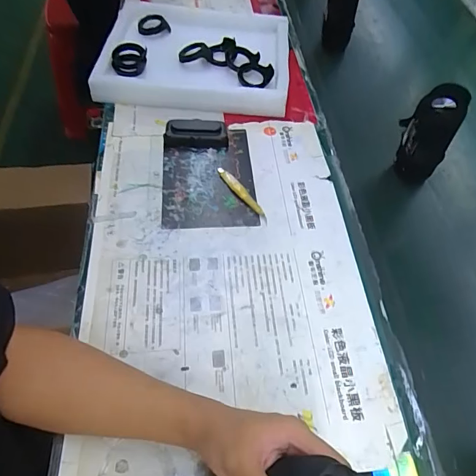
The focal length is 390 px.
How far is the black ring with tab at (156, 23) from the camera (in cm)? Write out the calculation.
Opposite edges: (137, 29), (169, 24)
Physical size parallel to the image plane ≈ 6.7 cm
Apparent size = √((169 - 137)² + (29 - 24)²) = 32 px
Depth = focal length · physical size / apparent size = 390 · 6.7 / 32 = 81.7 cm
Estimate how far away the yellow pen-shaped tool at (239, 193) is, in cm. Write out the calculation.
Opposite edges: (217, 168), (265, 217)
Physical size parallel to the image plane ≈ 10.7 cm
Apparent size = √((265 - 217)² + (217 - 168)²) = 69 px
Depth = focal length · physical size / apparent size = 390 · 10.7 / 69 = 60.5 cm
